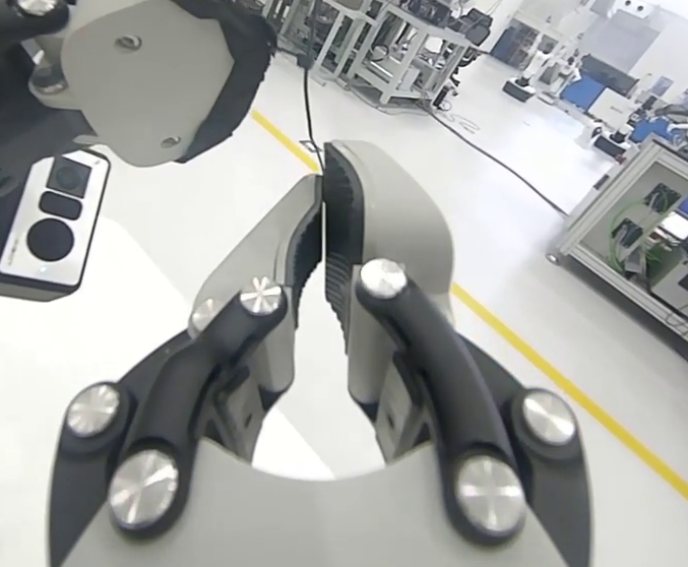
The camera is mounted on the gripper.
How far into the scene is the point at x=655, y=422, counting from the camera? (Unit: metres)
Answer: About 2.226 metres from the camera.
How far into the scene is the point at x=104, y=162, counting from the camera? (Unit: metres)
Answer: About 0.204 metres from the camera.
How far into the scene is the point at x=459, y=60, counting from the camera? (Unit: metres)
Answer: About 4.133 metres from the camera.
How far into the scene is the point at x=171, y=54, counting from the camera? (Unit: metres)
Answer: About 0.096 metres from the camera.
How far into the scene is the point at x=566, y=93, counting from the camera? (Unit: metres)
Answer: About 6.125 metres from the camera.
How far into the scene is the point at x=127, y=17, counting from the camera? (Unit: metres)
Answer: About 0.082 metres from the camera.
